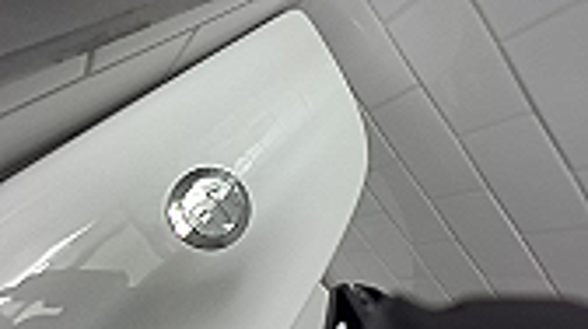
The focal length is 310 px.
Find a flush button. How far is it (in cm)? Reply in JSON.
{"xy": [208, 208], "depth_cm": 22.1}
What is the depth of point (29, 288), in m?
0.16
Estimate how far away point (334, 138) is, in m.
0.31
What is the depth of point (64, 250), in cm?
17.0
